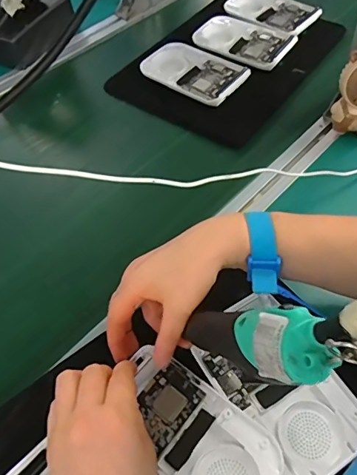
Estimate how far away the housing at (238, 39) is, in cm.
71.0
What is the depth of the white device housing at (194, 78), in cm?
66.4
